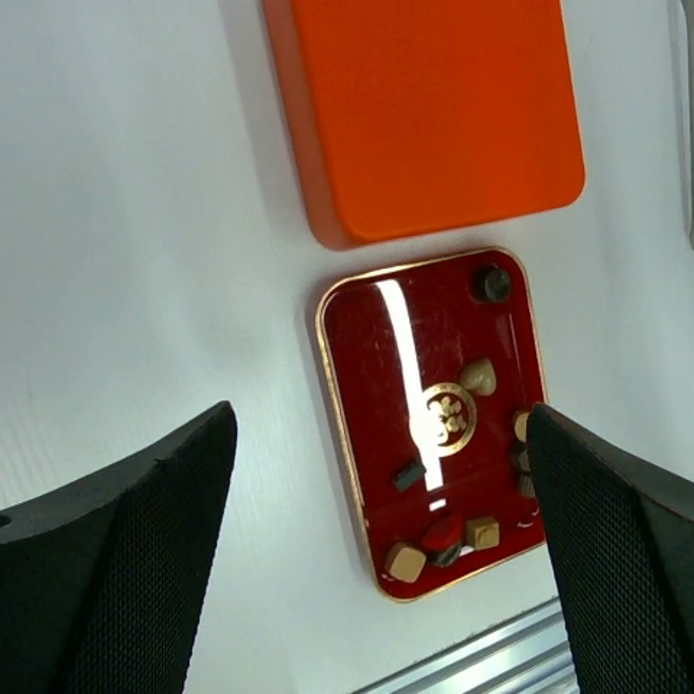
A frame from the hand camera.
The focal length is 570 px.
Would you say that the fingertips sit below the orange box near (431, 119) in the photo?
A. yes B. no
A.
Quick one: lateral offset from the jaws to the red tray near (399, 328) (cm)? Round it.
1 cm right
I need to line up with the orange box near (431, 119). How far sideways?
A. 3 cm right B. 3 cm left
A.
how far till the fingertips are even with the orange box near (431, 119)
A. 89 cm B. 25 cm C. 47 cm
B.
